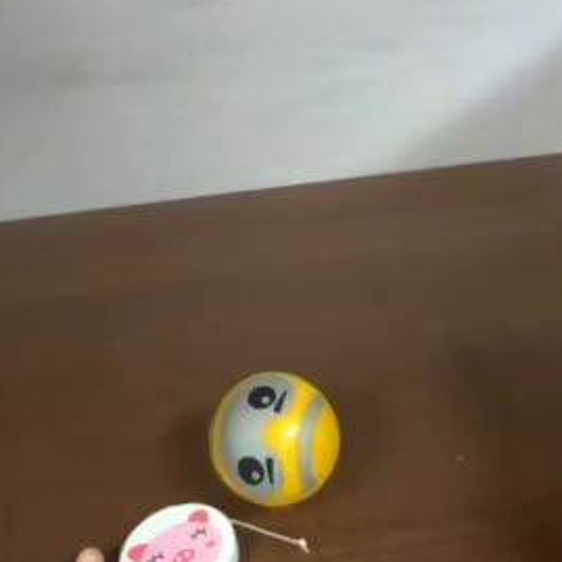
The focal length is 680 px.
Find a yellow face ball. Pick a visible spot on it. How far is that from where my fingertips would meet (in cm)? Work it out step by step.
Where the fingertips would meet: at (251, 520), depth: about 9.5 cm
Yellow face ball: at (276, 423), depth: about 28.2 cm
Forward = object depth - fingertip depth = 28.2 - 9.5 = 18.7 cm
Right of the fingertips: about 0.9 cm
Down from the fingertips: about 2.5 cm
Distance = sqrt(forward^2 + right^2 + down^2) = sqrt(18.7^2 + 0.9^2 + 2.5^2) = 18.9 cm
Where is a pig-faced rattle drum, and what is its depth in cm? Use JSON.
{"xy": [178, 556], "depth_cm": 28.1}
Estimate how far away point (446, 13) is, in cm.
56.5
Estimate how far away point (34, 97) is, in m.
0.596
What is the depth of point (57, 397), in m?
0.402
